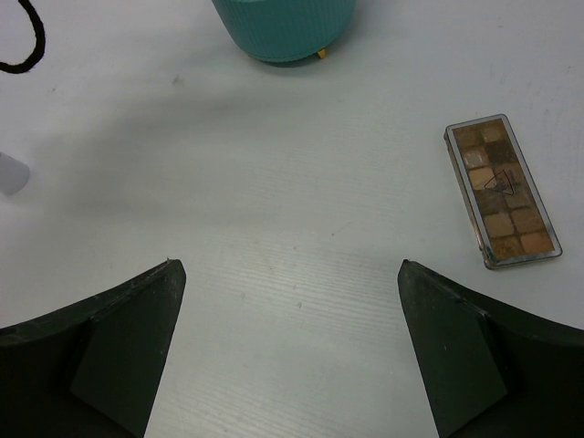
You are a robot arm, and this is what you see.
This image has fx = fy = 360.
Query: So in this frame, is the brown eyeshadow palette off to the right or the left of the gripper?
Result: Right
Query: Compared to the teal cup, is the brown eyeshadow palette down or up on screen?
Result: Down
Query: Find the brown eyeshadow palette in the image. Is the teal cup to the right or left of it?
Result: Left
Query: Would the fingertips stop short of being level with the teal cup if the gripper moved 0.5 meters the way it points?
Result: No
